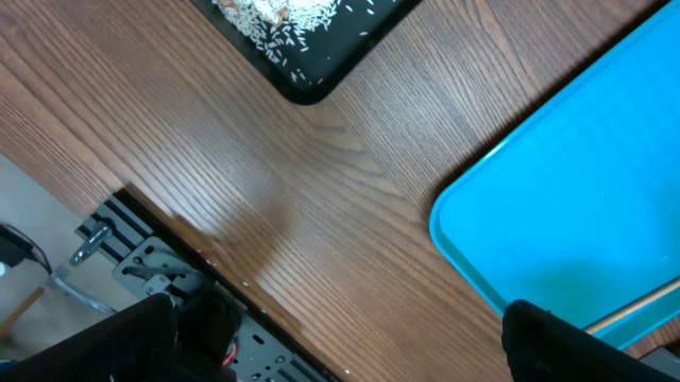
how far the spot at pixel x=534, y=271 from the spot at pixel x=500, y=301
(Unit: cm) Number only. 5.1
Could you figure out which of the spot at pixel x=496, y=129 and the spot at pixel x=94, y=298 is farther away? spot at pixel x=94, y=298
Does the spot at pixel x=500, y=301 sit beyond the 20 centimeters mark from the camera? Yes
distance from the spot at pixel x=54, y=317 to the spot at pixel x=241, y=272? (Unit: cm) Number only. 154.3
